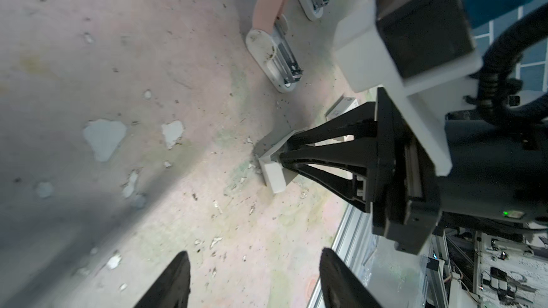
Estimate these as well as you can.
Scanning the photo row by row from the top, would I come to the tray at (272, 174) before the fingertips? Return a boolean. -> true
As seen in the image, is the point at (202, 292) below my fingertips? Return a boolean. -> true
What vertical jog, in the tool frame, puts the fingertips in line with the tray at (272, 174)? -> down: 20 mm
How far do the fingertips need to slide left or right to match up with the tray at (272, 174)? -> right: 17 mm
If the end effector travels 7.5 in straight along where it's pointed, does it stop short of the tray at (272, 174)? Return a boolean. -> false
